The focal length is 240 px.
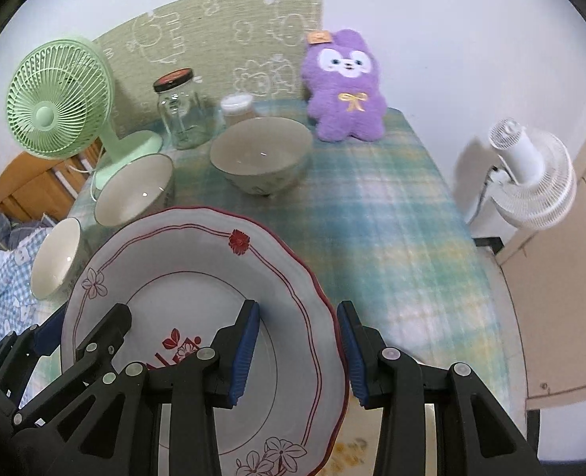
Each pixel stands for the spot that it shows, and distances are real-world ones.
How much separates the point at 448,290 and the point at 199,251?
260 mm

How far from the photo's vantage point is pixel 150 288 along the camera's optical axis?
0.13 m

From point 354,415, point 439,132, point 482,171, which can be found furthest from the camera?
point 482,171

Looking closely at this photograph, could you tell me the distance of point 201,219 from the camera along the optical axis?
0.423ft

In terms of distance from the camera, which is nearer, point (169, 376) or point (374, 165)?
point (169, 376)

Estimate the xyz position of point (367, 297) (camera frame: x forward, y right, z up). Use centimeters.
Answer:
(23.9, 7.7, -6.1)

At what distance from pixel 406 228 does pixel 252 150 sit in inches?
8.95

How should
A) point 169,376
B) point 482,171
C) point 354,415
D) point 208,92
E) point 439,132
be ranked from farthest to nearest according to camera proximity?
1. point 482,171
2. point 439,132
3. point 208,92
4. point 354,415
5. point 169,376

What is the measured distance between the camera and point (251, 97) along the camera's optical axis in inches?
13.92

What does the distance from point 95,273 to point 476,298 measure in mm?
368

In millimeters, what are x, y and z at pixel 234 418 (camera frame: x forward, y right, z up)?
(105, -33, -100)

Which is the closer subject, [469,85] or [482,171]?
[469,85]

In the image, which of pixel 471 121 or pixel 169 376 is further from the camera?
pixel 471 121

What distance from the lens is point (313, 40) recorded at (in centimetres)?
31.7

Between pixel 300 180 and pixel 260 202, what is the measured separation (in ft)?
0.21

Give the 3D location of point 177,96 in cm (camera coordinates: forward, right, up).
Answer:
(30.9, -18.4, 22.6)

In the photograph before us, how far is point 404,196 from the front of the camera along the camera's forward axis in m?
0.31

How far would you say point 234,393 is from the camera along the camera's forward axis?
0.213 feet

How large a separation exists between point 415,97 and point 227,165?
17.99 inches

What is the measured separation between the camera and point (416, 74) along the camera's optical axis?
15.38 inches

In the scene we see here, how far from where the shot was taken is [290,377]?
104 mm

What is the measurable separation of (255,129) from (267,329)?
0.899 ft

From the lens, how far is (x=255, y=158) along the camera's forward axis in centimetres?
31.7
